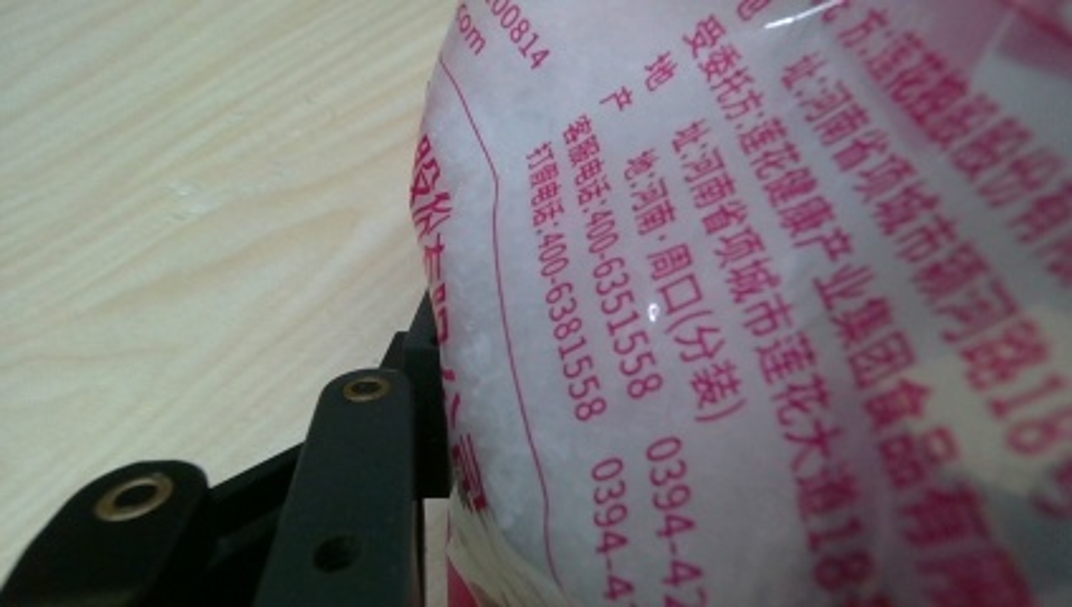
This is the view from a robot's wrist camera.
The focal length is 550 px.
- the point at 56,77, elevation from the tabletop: 0.0 cm
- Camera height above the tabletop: 11.9 cm
